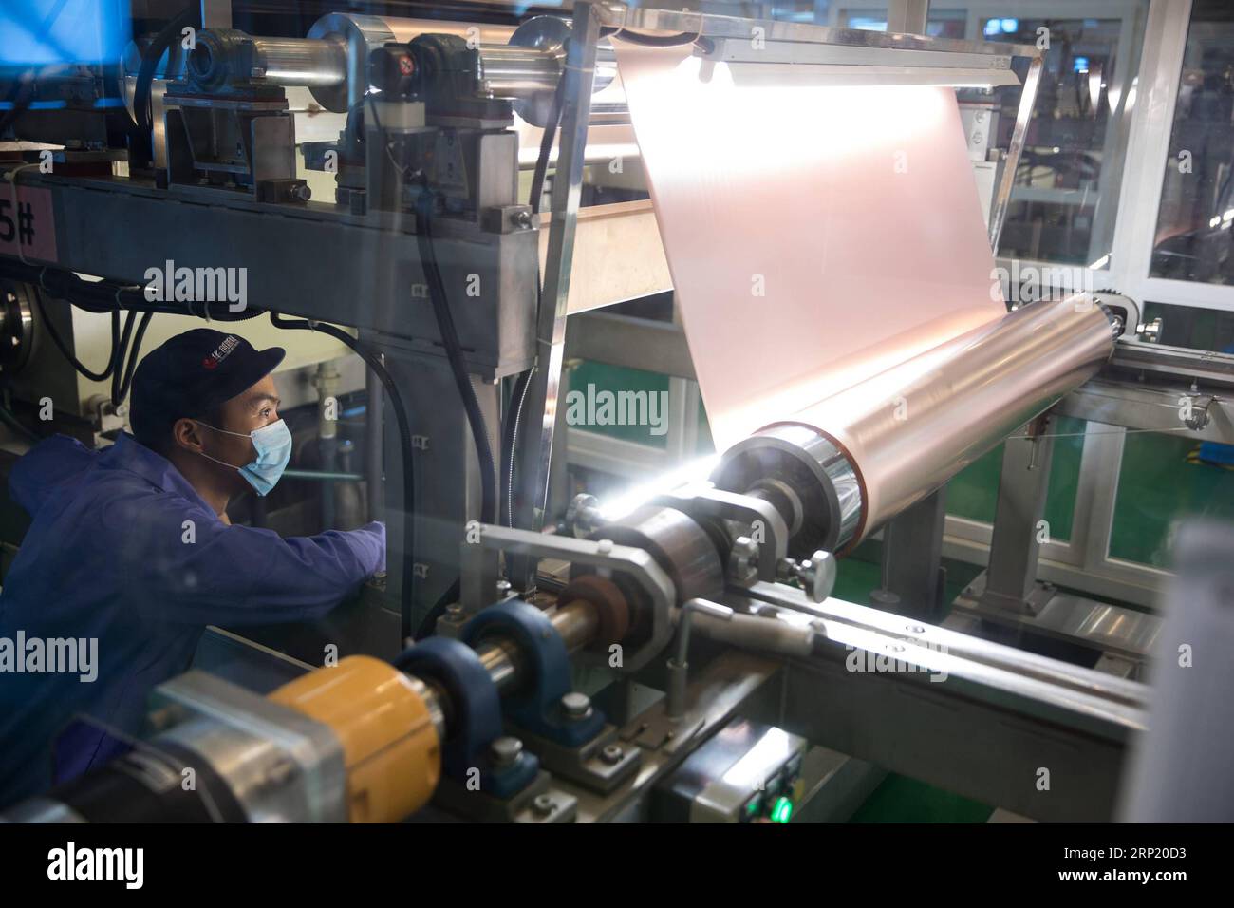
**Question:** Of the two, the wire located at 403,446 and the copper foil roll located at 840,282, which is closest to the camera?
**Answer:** the wire

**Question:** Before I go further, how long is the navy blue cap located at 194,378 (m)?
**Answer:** roughly 0.3 m

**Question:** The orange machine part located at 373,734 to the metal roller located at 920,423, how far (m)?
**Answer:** roughly 1.2 m

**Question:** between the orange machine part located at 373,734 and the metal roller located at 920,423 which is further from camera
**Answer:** the metal roller

